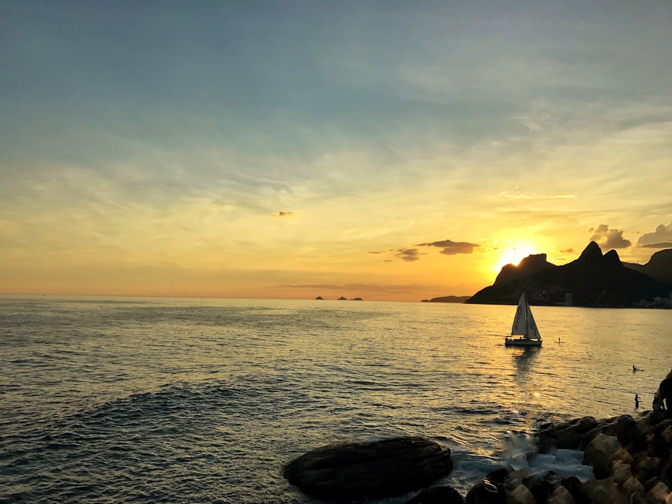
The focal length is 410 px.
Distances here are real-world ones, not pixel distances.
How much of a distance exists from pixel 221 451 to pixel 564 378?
55465 millimetres

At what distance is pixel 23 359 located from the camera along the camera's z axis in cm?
6209

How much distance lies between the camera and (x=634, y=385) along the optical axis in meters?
57.9

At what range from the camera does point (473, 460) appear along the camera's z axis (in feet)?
95.1

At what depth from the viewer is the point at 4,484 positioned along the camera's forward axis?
77.1 ft

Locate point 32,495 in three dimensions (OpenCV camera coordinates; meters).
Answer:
(-16.56, 13.29, 22.53)

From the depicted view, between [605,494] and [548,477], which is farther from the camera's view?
[548,477]

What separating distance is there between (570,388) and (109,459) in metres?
54.3

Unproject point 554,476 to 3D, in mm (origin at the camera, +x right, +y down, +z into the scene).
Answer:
(12093, 12428, 22828)

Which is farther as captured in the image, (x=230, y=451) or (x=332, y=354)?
(x=332, y=354)

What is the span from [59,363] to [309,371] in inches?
1420

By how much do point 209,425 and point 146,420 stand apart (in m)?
5.60

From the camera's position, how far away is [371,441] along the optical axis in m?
25.5

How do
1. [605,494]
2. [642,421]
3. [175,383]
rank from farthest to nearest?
[175,383], [642,421], [605,494]

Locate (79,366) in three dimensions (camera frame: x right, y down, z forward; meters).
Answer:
(-36.15, 16.16, 58.22)

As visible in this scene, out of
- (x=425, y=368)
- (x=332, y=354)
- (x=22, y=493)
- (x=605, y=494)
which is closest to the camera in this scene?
(x=605, y=494)

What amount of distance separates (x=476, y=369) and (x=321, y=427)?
42.5m

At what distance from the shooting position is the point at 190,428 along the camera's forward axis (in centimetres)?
3434

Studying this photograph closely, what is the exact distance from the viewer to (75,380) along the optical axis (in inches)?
1945

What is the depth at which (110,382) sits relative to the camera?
160 ft

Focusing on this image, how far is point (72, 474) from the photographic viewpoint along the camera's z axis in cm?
2527

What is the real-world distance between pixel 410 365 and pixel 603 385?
90.4 feet

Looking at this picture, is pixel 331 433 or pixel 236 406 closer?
pixel 331 433
